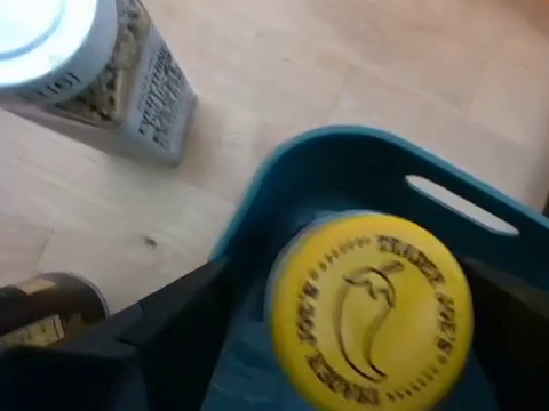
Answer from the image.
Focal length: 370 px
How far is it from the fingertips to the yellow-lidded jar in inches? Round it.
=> Distance from the claw tips to the yellow-lidded jar is estimated at 1 inch.
